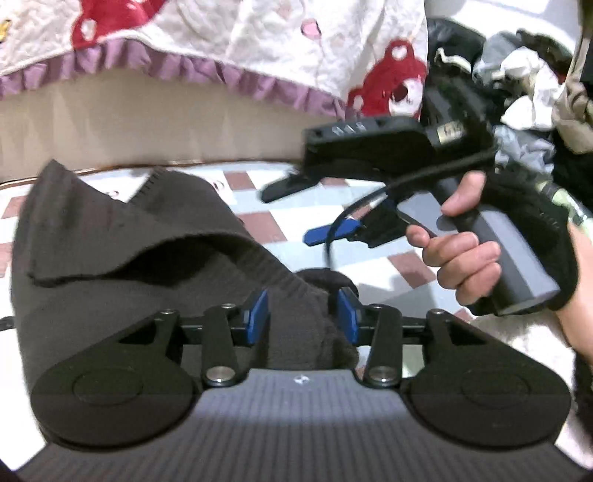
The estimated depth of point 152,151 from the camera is 46cm.
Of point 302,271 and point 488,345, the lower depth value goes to point 488,345.
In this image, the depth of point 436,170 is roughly 17cm.
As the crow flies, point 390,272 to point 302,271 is 14cm.
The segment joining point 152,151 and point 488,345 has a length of 55cm.
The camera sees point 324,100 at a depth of 48cm.
